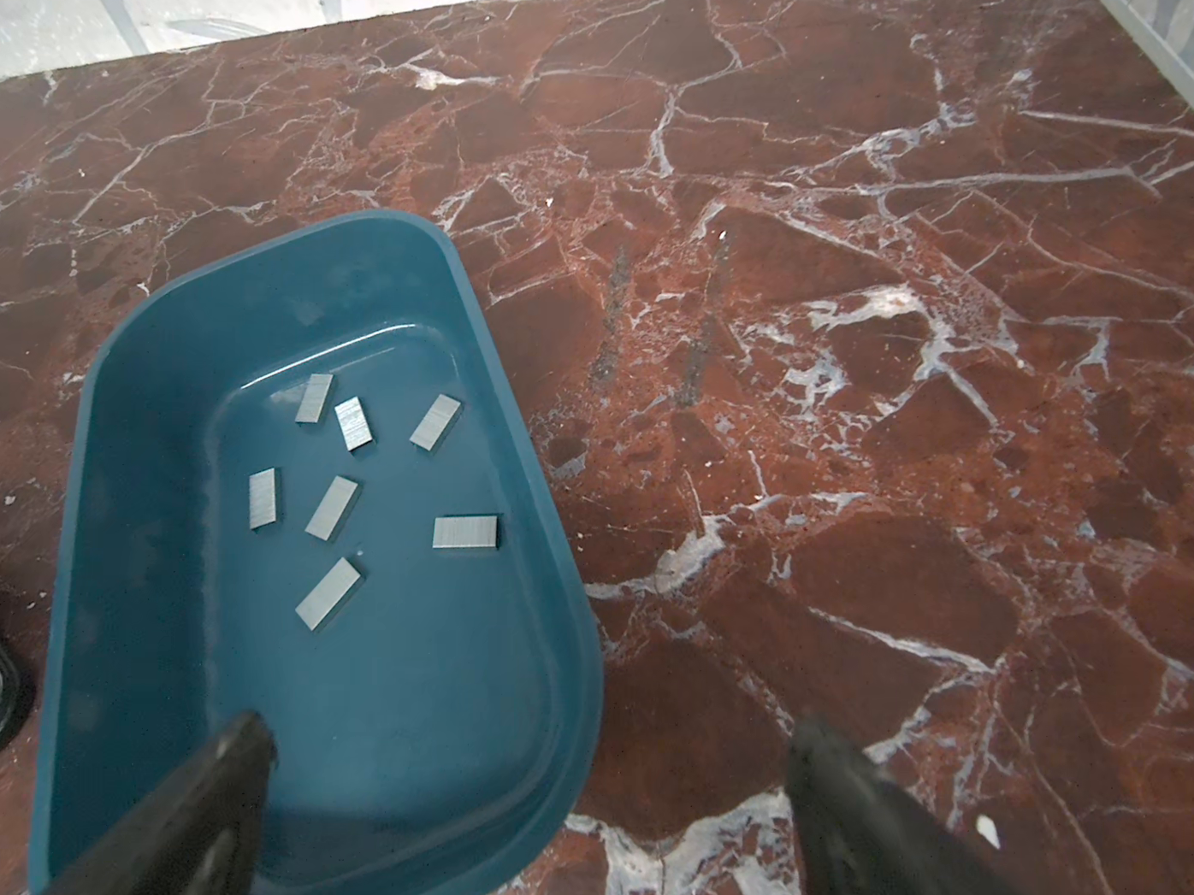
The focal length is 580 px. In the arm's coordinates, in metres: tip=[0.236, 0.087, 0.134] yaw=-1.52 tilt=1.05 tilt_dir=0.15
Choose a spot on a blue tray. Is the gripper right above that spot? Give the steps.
Blue tray: at (430, 709)
Where the gripper would land: (559, 760)
Offset right in the picture ≈ -0.054 m
Offset up in the picture ≈ 0.020 m
Picture right, in the arm's axes = (cos(yaw), sin(yaw)) = (cos(-1.52), sin(-1.52)) = (0.051, -0.999)
Picture up, in the arm's axes = (-sin(yaw), cos(yaw)) = (0.999, 0.051)
Move = offset right × picture right + offset up × picture up = -0.054 × (0.051, -0.999) + 0.020 × (0.999, 0.051) = (0.017, 0.055) m
Goal = tip + move = (0.236, 0.087) + (0.017, 0.055) = (0.253, 0.142) m
Length of the move = √(0.017² + 0.055²) = 0.058 m
Lined up (within 0.02 m)? 0.058 ≥ 0.02, so no
